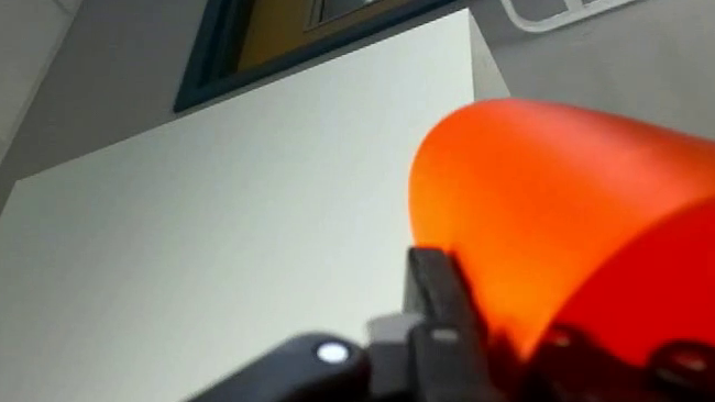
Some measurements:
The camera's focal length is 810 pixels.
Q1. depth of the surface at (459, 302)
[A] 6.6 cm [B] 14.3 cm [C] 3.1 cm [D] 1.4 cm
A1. B

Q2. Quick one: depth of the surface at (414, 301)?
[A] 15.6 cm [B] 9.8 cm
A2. A

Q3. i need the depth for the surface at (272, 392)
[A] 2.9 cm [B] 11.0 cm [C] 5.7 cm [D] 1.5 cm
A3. B

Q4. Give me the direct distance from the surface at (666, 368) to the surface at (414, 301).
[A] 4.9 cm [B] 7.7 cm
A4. A

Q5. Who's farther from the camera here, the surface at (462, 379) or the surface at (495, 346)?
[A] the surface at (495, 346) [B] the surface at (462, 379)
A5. A

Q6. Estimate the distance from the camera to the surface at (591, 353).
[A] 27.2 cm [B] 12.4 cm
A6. B

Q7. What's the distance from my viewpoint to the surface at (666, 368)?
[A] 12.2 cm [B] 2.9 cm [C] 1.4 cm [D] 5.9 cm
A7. A

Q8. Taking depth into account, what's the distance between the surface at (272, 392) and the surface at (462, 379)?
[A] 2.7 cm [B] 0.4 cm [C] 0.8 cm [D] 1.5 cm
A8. A

